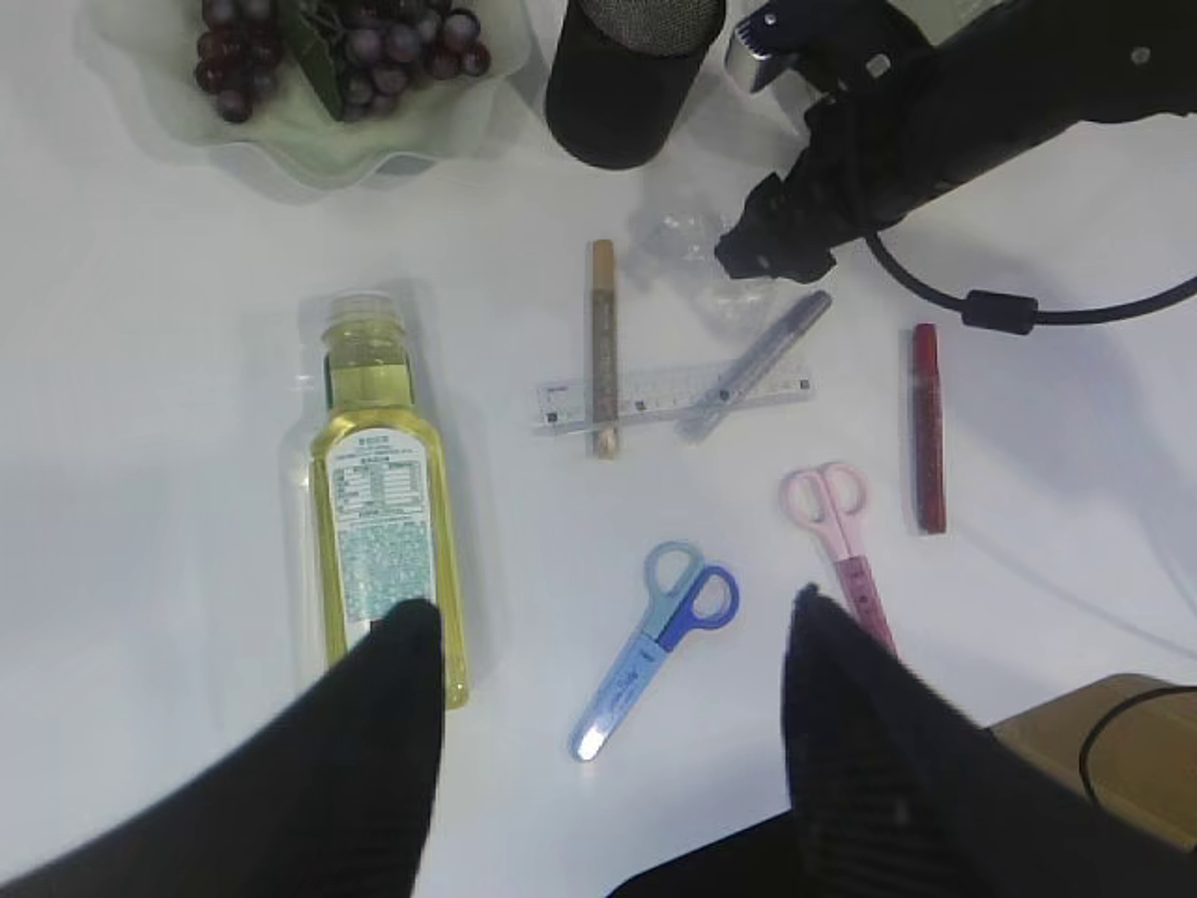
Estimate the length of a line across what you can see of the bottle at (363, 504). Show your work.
True size ≈ 5.8 cm
Endpoints: (317, 508), (447, 497)
Apparent size = √((447 − 317)² + (508 − 497)²) = 130 px
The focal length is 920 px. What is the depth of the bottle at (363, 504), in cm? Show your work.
Distance = focal length × true size ÷ apparent size = 920 × 5.8 ÷ 130 = 41.0 cm
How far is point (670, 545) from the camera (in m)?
0.495
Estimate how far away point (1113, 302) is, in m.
0.609
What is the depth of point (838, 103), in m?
0.401
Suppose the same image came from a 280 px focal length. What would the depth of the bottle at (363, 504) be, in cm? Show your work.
Distance = focal length × true size ÷ apparent size = 280 × 5.8 ÷ 130 = 12.5 cm
